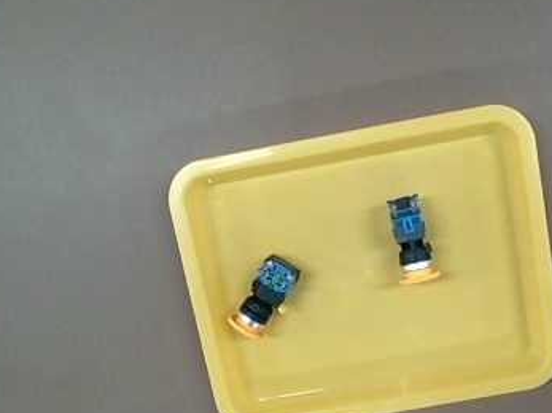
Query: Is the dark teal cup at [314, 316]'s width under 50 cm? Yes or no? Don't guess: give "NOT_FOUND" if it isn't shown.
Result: NOT_FOUND
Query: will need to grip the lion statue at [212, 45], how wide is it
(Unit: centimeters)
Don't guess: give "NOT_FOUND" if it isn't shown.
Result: NOT_FOUND
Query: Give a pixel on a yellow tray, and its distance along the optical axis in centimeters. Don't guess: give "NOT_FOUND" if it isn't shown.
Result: [520, 283], 59.0 cm
